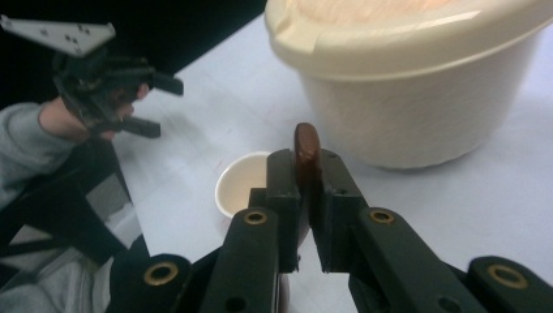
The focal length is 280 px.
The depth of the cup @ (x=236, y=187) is 25.0 cm.
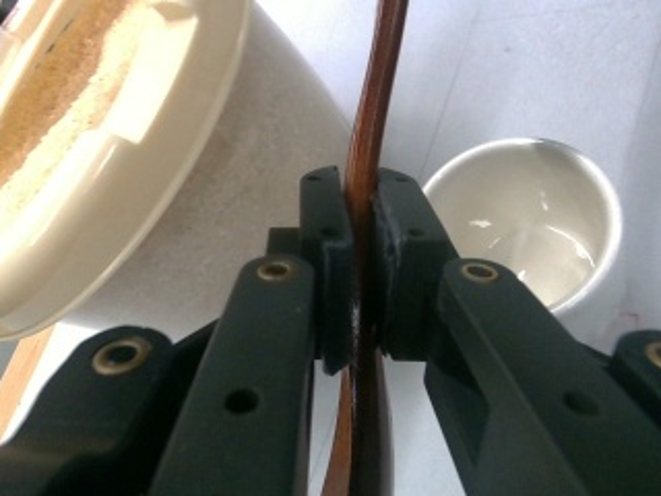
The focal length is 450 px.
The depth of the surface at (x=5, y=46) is 21.9 cm.
